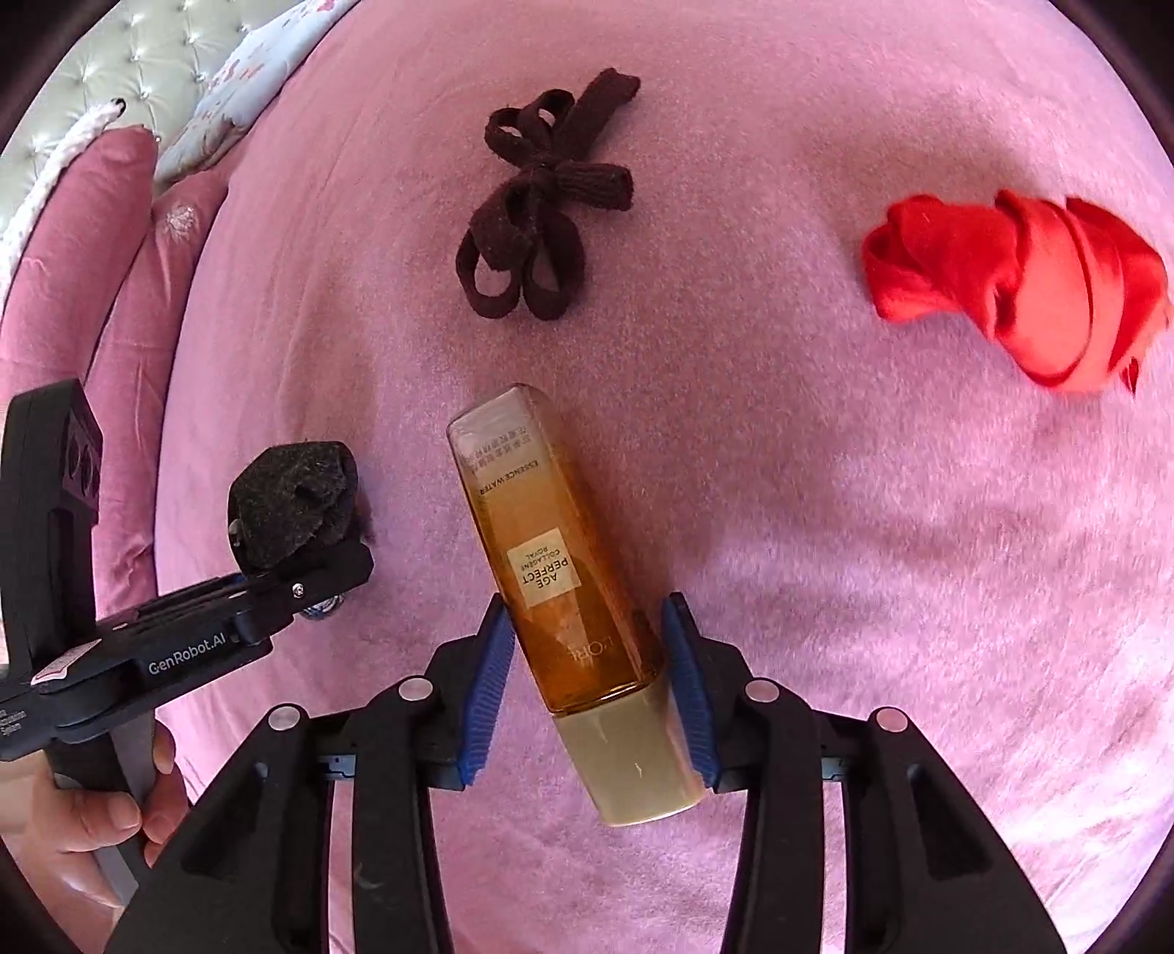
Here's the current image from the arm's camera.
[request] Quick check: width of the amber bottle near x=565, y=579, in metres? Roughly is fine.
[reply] about 0.03 metres
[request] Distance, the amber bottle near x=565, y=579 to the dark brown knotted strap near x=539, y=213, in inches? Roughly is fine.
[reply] about 4 inches
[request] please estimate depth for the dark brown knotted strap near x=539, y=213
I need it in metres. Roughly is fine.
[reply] about 0.11 metres
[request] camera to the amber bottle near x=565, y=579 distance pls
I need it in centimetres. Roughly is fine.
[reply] about 10 centimetres
